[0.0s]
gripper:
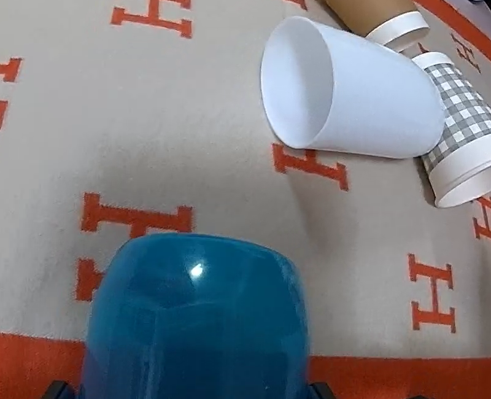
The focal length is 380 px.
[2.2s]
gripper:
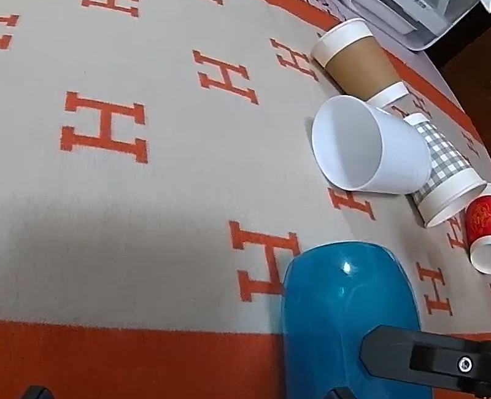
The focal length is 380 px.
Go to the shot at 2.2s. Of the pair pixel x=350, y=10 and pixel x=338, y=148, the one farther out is pixel x=350, y=10.
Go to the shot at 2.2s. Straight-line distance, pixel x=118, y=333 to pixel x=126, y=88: 14.2cm.
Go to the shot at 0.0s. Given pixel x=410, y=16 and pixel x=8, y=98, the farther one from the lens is pixel x=410, y=16.
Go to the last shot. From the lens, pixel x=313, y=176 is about 25.6cm away.
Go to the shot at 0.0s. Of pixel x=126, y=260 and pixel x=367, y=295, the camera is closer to pixel x=126, y=260.
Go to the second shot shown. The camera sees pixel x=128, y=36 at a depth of 24.1cm.
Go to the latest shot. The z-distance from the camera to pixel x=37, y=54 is 19.2cm.
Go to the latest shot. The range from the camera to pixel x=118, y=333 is 13.5cm.
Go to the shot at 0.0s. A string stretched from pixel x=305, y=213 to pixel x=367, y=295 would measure 5.2cm.
